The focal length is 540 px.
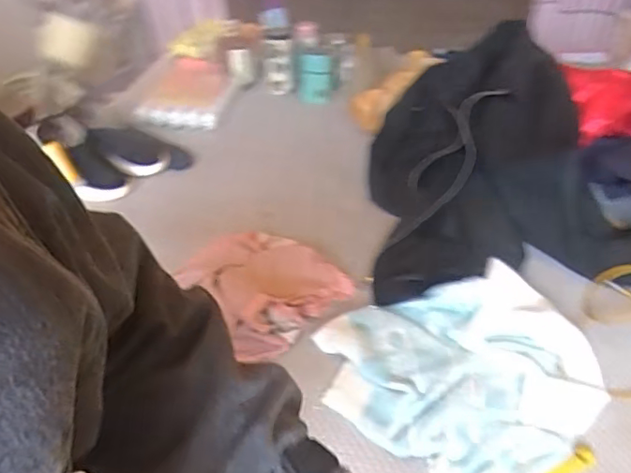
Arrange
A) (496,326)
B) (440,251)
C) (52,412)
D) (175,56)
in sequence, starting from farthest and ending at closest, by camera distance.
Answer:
(175,56), (440,251), (496,326), (52,412)

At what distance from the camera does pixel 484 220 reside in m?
1.05

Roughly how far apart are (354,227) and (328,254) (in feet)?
0.55

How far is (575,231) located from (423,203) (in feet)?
1.00

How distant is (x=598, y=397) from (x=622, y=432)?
5.8 centimetres

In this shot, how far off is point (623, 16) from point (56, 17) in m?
2.29

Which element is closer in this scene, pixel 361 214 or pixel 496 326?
pixel 496 326

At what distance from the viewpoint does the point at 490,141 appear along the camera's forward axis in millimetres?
1116

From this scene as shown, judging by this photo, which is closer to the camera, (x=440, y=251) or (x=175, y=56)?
(x=440, y=251)

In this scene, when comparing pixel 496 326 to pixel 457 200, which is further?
pixel 457 200

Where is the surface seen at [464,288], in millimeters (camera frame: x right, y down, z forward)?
(264, 91, 933)

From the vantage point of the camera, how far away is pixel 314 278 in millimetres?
1009

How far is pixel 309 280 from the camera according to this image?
100.3 cm

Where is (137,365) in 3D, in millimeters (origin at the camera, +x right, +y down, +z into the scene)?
(-98, 72, 320)

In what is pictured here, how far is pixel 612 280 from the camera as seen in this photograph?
97.4cm

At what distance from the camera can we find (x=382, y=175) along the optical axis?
1292 mm

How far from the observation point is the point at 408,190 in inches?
46.27

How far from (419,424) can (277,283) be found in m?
0.34

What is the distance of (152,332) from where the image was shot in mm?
319

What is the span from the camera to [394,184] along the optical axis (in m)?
1.23

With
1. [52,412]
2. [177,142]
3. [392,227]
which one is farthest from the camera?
[177,142]

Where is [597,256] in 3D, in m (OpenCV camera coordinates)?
(0.546, 0.039, 0.991)

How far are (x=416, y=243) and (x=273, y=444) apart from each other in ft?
2.43
